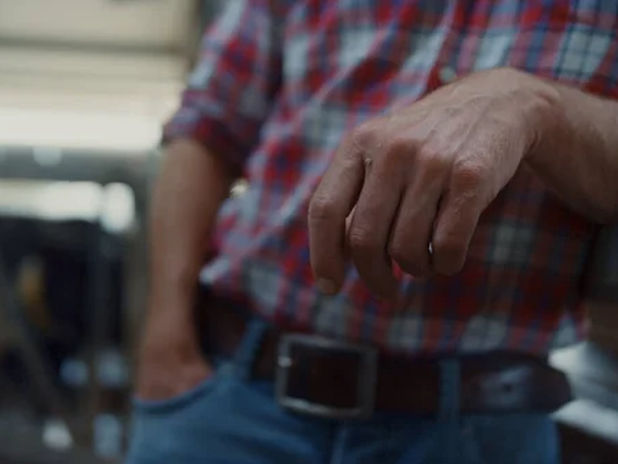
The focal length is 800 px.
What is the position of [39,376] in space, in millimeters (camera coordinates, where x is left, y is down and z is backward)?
(636, 341, -1869)

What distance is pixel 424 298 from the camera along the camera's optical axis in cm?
59

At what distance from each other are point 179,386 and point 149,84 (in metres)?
1.51

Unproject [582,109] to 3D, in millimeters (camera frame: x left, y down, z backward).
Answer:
(-153, -69, -456)

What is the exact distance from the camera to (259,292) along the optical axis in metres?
0.68

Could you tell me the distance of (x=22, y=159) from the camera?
160 centimetres

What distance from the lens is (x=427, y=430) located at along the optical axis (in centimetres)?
59

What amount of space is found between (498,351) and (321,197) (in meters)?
0.22

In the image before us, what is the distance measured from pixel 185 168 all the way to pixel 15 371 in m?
1.28

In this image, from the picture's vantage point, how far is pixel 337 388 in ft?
2.03

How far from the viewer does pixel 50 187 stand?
170 cm

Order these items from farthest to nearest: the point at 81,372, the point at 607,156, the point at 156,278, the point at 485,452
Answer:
the point at 81,372 → the point at 156,278 → the point at 485,452 → the point at 607,156

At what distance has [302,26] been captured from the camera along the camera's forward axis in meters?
0.72

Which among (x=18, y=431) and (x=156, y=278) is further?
(x=18, y=431)

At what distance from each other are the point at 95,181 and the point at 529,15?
4.16 feet

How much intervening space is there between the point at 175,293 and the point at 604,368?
433 millimetres

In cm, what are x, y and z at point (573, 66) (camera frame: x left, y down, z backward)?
(-18, -11, -55)

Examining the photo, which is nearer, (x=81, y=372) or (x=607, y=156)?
(x=607, y=156)

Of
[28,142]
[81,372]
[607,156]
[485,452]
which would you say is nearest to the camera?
[607,156]

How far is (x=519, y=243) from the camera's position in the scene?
0.55 metres

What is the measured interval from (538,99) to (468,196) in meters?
0.09

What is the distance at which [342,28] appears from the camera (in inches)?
26.5

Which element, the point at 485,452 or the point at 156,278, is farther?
the point at 156,278
